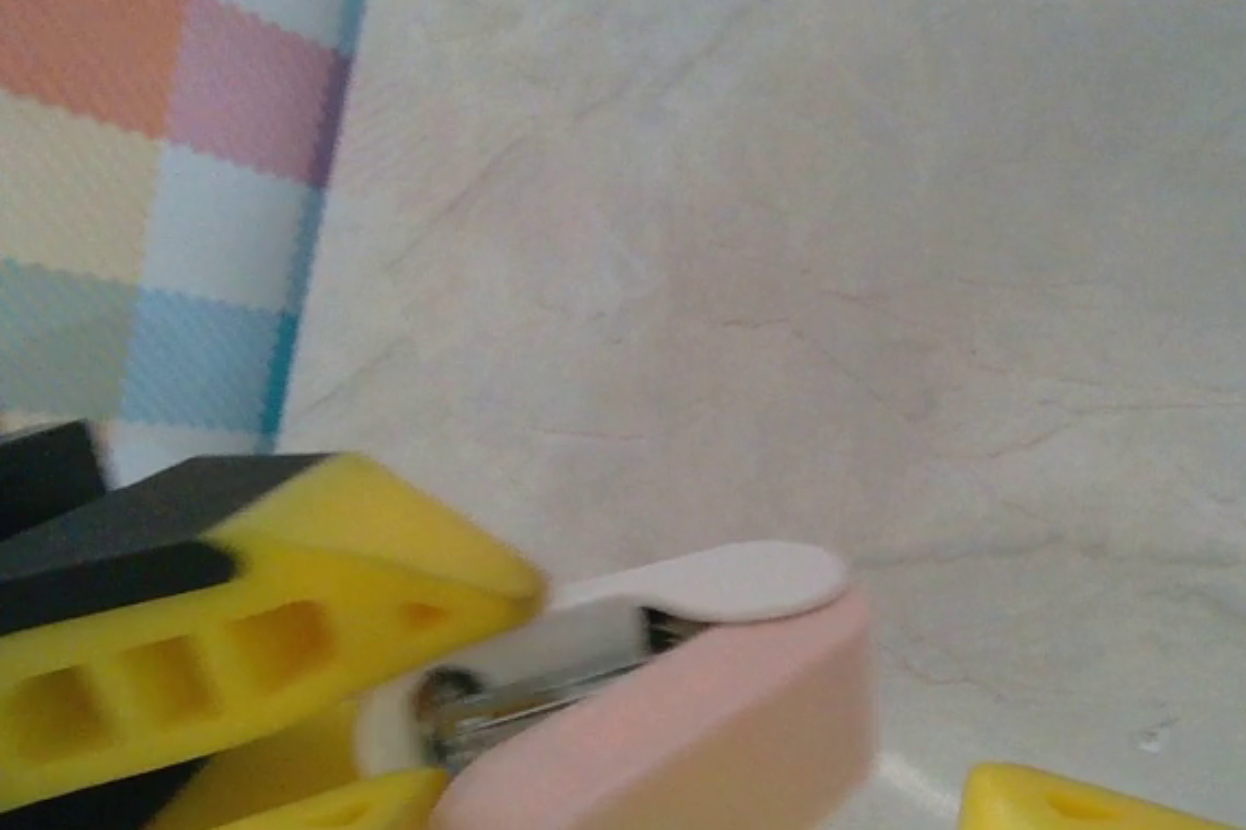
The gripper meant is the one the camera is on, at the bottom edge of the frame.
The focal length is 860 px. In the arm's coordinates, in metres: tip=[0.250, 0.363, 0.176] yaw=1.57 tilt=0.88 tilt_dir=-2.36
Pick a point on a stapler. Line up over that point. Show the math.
Stapler: pixel (658, 780)
Where the gripper would land: (704, 811)
Error right in the image ≈ 0.001 m
Error up in the image ≈ 0.005 m
Image right, in the arm's axes = (cos(yaw), sin(yaw)) = (cos(1.57), sin(1.57)) = (0.001, 1.000)
Image up, in the arm's axes = (-sin(yaw), cos(yaw)) = (-1.000, 0.001)
Move = error right × image right + error up × image up = 0.001 × (0.001, 1.000) + 0.005 × (-1.000, 0.001) = (-0.005, 0.001) m
Goal = tip + move = (0.250, 0.363) + (-0.005, 0.001) = (0.245, 0.364) m
Length of the move = √((-0.005)² + 0.001²) = 0.005 m
Lined up already (within 0.02 m)? 0.005 < 0.02, so yes
